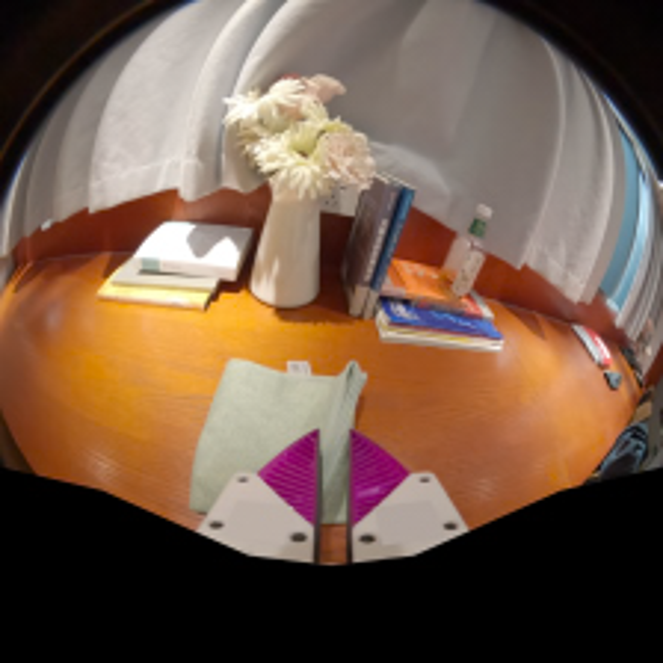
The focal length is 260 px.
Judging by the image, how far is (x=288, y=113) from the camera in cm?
23.8

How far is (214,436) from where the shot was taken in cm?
24.0

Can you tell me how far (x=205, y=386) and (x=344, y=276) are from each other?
35.1 centimetres

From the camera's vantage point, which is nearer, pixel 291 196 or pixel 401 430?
pixel 401 430

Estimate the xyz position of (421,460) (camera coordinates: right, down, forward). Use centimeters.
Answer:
(11.2, 16.2, 28.1)

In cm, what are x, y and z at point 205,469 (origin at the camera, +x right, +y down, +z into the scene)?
(-12.7, 13.9, 20.9)

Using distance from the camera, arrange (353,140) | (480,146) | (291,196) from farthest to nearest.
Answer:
(480,146) > (291,196) > (353,140)

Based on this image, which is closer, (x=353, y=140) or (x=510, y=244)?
(x=353, y=140)

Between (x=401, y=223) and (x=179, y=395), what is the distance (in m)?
0.39

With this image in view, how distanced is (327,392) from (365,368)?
90mm

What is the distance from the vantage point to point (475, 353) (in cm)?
46.2

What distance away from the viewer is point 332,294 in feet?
1.69

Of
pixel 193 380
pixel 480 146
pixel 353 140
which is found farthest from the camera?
pixel 480 146

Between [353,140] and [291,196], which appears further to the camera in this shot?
[291,196]

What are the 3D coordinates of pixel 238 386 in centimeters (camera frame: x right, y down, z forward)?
(-11.3, 6.7, 29.4)

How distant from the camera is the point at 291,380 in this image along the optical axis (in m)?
0.32

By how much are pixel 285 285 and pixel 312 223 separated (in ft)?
0.37

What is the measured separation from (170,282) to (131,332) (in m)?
0.12

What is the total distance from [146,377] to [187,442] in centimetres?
11.8

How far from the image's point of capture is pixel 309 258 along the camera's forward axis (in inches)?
16.51

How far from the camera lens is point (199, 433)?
25.3 cm

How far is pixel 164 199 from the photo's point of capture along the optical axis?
446mm

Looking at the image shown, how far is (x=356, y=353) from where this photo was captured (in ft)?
1.32
